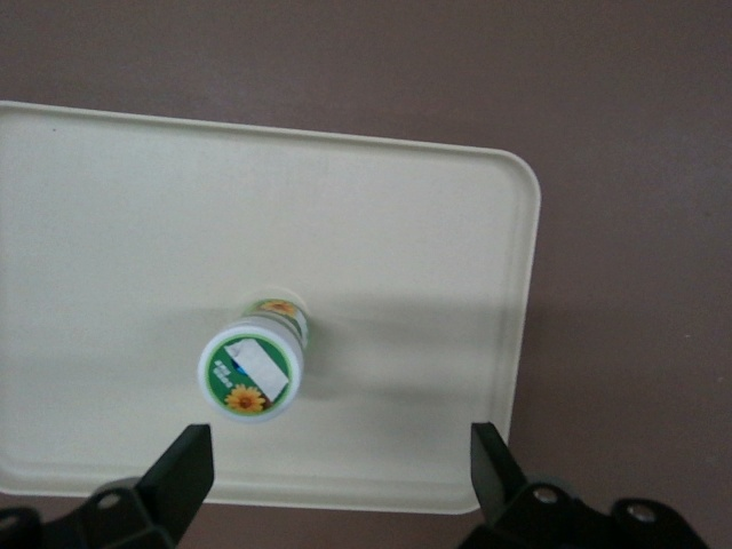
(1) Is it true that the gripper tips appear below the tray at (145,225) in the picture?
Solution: Yes.
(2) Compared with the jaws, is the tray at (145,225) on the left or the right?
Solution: left
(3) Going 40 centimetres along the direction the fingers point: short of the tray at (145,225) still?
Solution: No.
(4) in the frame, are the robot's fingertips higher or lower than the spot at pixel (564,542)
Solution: Higher.
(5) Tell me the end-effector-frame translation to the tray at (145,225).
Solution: Left by 14.5 centimetres, up by 6.8 centimetres, forward by 15.4 centimetres.
